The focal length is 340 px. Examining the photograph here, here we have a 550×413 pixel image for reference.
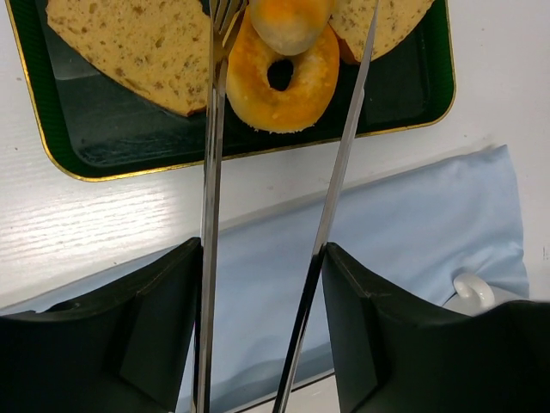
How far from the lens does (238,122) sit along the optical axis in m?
0.258

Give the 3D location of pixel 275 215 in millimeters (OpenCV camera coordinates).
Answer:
(0, 5, 274)

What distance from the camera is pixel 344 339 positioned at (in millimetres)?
99

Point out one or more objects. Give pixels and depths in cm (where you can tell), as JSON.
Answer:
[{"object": "orange ring doughnut", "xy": [258, 99]}, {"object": "dark green tray", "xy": [103, 146], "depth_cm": 24.4}, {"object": "bread", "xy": [288, 21], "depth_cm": 18.0}]

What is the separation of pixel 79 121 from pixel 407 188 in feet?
0.859

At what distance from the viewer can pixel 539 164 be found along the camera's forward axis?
329mm

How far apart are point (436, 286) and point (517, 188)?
0.372ft

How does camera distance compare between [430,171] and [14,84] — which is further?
[430,171]

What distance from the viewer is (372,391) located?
0.233 ft

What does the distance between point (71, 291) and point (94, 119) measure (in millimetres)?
125

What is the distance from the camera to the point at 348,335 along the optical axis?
9.3 cm

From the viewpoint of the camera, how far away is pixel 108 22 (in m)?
0.215

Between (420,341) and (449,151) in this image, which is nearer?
(420,341)

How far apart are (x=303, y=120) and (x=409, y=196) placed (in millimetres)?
122

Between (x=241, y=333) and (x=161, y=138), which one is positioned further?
(x=241, y=333)

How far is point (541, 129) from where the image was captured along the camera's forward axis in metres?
0.326

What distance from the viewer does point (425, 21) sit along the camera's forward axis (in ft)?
0.923

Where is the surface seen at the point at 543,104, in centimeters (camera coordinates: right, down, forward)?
(26.0, -10.2, 32.3)
